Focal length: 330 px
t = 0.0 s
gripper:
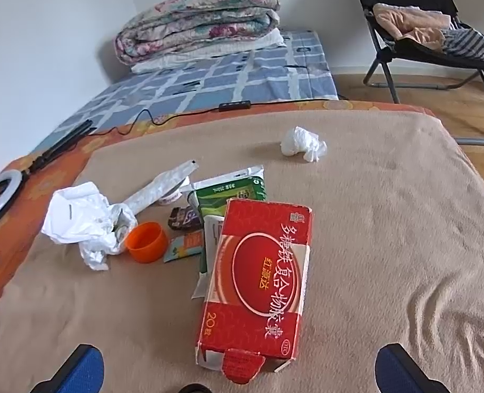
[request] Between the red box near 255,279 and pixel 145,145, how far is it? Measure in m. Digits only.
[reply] 0.409
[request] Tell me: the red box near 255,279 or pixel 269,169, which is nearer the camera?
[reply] red box near 255,279
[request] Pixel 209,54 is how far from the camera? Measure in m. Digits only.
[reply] 1.283
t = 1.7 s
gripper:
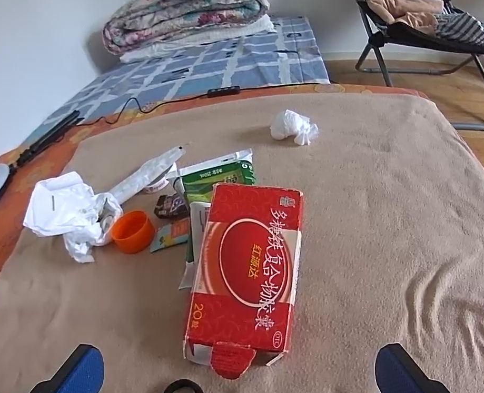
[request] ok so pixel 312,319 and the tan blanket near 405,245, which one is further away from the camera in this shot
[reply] tan blanket near 405,245
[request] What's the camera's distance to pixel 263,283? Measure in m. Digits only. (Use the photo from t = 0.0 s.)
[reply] 0.244
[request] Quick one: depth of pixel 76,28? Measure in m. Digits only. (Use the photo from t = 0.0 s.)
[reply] 1.149
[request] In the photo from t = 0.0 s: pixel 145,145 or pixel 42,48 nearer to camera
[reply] pixel 145,145
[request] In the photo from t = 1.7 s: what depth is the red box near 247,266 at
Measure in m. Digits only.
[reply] 0.235
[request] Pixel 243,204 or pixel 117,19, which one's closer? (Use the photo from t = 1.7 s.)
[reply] pixel 243,204
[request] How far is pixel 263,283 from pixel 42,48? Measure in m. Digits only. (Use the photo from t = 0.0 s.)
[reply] 1.237
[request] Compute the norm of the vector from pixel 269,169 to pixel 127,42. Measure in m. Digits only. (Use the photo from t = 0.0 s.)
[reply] 1.180
